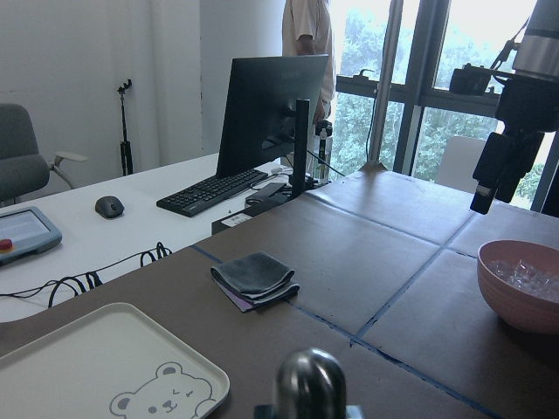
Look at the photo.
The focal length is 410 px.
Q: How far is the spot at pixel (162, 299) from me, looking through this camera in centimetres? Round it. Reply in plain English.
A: Roughly 69 centimetres.
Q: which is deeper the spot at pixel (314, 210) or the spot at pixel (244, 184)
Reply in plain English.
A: I think the spot at pixel (244, 184).
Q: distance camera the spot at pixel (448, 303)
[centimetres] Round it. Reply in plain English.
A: About 72 centimetres.
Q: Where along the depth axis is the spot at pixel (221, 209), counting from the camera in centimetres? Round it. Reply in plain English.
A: Around 128 centimetres.
